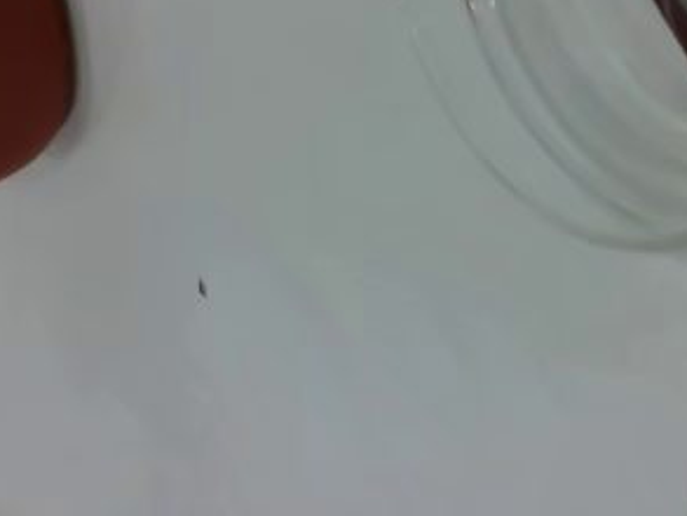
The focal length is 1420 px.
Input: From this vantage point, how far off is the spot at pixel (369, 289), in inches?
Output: I'd say 11.1 in.
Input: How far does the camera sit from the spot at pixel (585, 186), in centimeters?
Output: That's 21.9 cm.
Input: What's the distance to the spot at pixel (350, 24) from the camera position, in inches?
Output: The depth is 10.1 in.
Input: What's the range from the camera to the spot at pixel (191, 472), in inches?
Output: It's 15.3 in away.
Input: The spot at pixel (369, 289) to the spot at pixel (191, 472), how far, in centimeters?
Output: Just about 12.7 cm.
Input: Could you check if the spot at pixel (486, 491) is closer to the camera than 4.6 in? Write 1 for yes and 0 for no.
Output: 0
